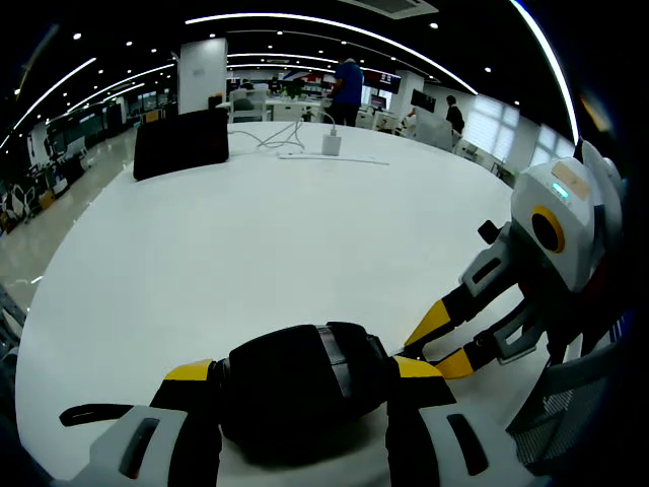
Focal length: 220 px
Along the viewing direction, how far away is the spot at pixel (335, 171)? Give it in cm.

roughly 42.4cm

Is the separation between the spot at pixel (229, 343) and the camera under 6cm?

nope

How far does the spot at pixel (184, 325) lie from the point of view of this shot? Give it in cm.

roughly 14.9cm

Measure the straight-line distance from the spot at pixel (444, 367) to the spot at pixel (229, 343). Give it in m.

roughly 0.161m

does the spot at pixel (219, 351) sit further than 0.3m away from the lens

nope

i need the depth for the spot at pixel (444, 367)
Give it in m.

roughly 0.121m

